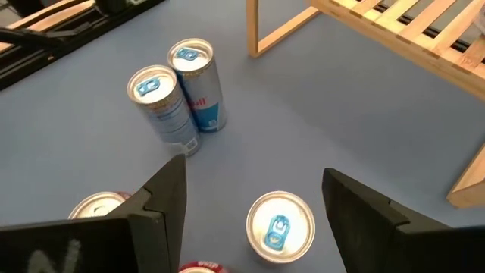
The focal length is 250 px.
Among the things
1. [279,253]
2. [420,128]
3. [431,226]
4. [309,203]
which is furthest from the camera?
[420,128]

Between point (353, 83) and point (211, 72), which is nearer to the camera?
point (211, 72)

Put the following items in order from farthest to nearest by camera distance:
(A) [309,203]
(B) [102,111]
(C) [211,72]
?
(B) [102,111]
(A) [309,203]
(C) [211,72]

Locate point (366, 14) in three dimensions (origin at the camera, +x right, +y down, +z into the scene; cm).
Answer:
(12.4, -12.6, 24.8)

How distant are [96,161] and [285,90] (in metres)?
0.317

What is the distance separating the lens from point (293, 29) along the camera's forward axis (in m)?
0.483

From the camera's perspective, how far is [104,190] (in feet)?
1.123

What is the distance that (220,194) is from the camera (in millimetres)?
333

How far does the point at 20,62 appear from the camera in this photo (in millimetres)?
454

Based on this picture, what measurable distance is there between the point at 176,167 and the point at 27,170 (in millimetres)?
403

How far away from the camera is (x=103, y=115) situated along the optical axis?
40.8 cm

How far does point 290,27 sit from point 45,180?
489 millimetres

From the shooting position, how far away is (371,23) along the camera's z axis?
245mm

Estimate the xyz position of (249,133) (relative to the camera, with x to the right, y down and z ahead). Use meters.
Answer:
(0.005, -0.007, 0.379)

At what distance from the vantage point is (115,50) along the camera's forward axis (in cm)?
48.4

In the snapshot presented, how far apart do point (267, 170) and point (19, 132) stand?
0.408 meters

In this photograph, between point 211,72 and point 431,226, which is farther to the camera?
point 211,72

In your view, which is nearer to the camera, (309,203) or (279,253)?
(279,253)

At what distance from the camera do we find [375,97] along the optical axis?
40.4cm

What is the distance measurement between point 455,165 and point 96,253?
43.6 cm

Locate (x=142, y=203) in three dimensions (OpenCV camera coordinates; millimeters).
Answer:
(-29, 19, 70)

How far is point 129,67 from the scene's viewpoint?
1.509 feet
